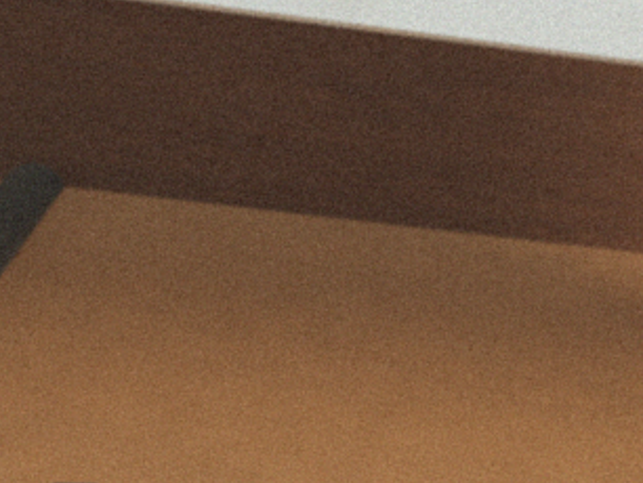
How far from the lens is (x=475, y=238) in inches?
51.66

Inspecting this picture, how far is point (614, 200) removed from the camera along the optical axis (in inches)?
52.28

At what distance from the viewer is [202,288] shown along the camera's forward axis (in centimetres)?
98.2

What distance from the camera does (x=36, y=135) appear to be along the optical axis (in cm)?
123.6

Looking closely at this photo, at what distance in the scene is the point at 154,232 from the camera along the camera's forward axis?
113.7 cm

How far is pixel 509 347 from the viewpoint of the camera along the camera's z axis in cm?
95.3

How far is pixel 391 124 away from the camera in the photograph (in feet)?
4.160
